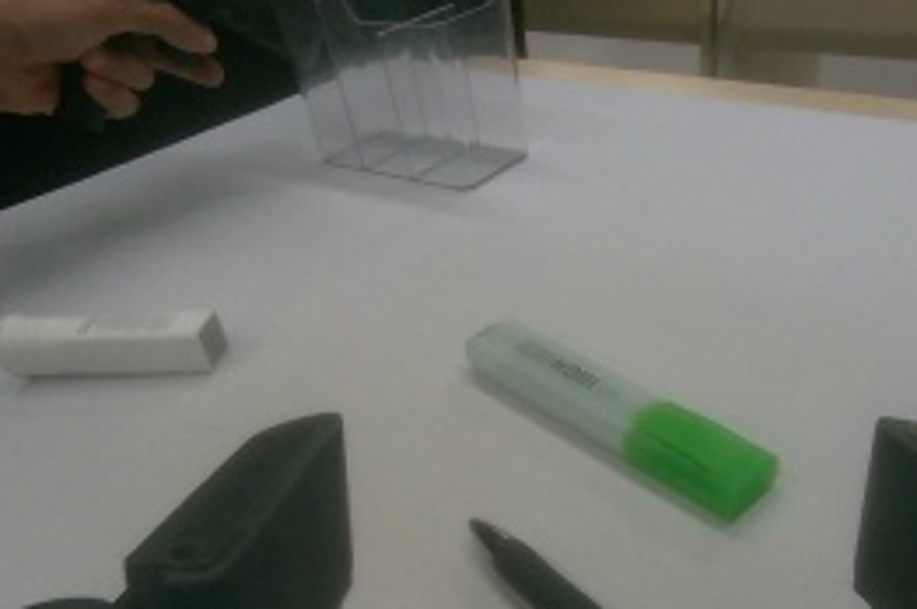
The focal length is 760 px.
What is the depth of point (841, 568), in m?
0.200
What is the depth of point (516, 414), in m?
0.265
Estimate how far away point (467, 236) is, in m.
0.378
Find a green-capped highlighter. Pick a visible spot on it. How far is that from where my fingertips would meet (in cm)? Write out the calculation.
Where the fingertips would meet: at (594, 454), depth ≈ 11.2 cm
Green-capped highlighter: at (666, 439), depth ≈ 22.5 cm
Forward = object depth - fingertip depth = 22.5 - 11.2 = 11.3 cm
Right of the fingertips ≈ 3.0 cm
Down from the fingertips ≈ 0.2 cm
Straight-line distance = sqrt(forward^2 + right^2 + down^2) = sqrt(11.3^2 + 3.0^2 + 0.2^2) = 11.7 cm
